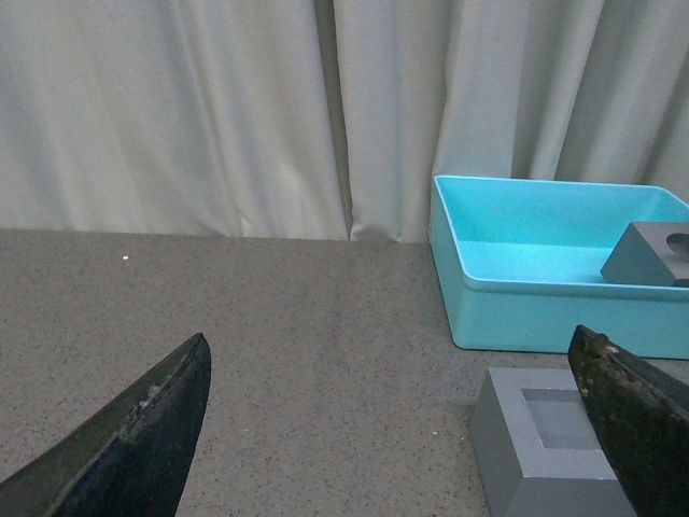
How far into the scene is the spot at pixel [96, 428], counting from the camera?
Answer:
approximately 0.068 meters
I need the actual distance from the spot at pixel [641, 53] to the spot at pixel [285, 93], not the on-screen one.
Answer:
approximately 0.433 meters
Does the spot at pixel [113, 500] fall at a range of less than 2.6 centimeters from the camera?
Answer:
no
